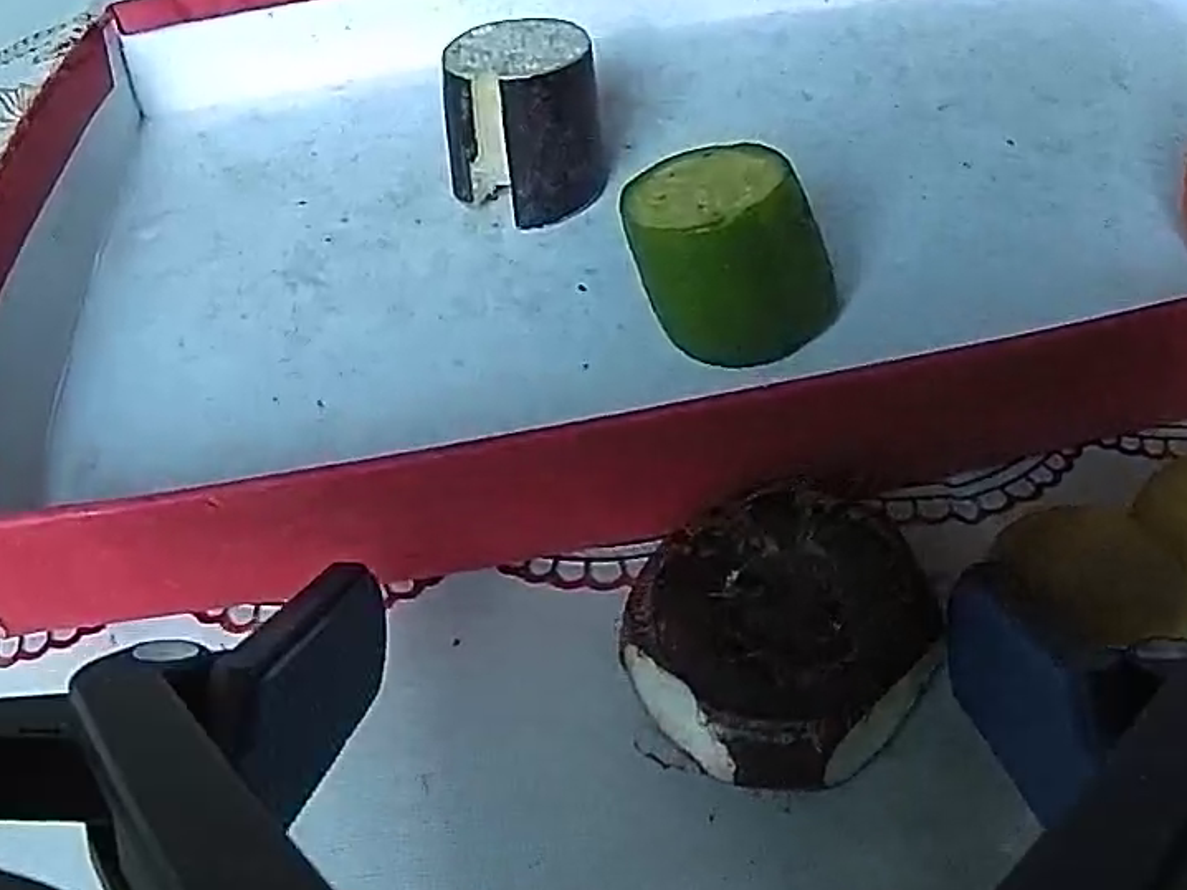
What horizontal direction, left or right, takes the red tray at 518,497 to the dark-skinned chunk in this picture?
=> right
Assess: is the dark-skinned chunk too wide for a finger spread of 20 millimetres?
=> Yes
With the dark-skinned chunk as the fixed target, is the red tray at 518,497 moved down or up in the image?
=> down
